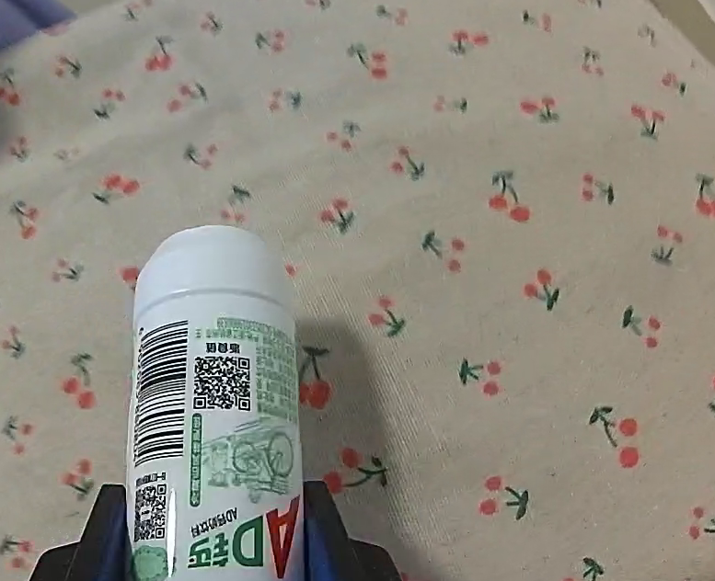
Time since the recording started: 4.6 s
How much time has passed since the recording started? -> 4.6 seconds have passed since the recording started.
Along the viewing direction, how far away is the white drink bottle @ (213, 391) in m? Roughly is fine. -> about 0.10 m
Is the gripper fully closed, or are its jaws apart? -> Open, jaws apart
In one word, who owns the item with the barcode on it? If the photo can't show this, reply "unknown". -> Unknown
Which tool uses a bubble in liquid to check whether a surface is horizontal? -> A spirit level
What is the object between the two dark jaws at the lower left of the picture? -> A white bottle
